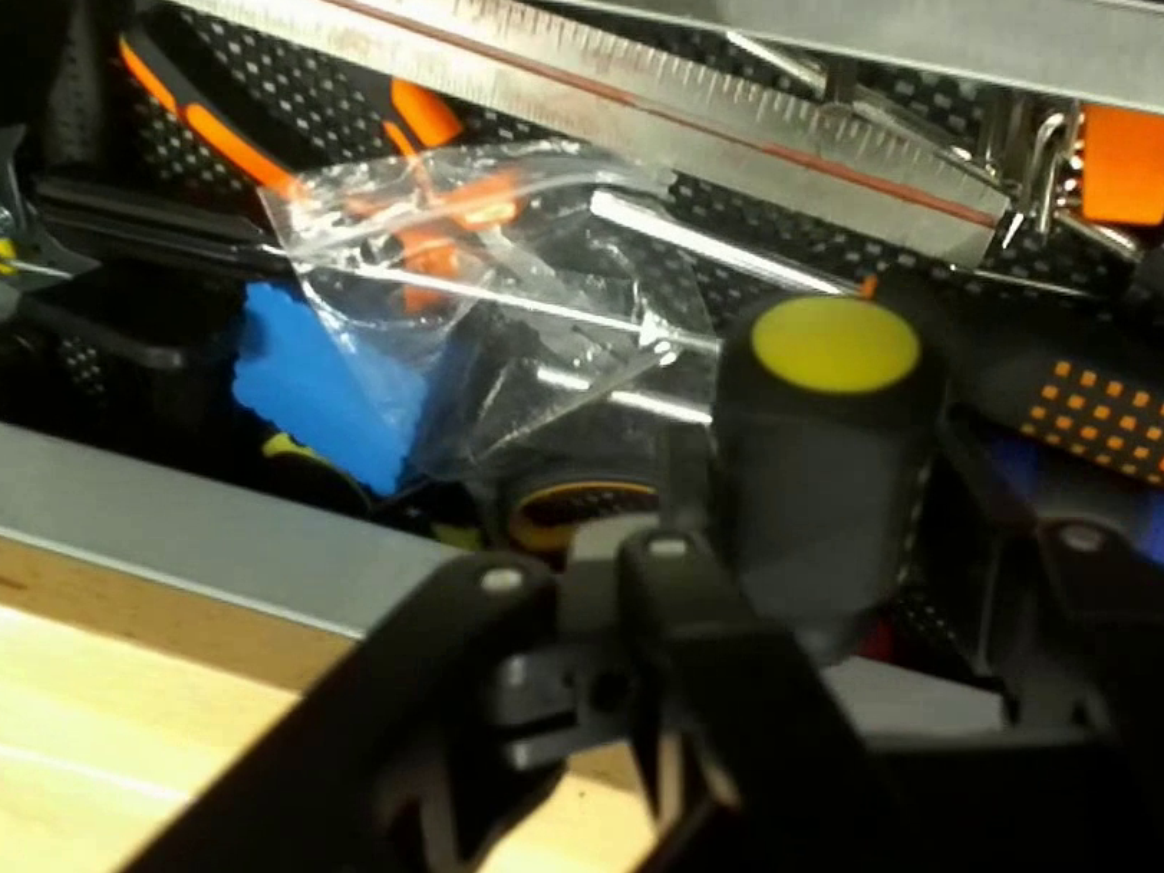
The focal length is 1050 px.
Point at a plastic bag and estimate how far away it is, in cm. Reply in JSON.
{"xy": [475, 285], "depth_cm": 31.1}
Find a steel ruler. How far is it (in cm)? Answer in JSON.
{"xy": [462, 40], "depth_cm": 27.2}
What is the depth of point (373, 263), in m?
0.308
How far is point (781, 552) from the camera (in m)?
0.152
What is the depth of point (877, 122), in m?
0.263
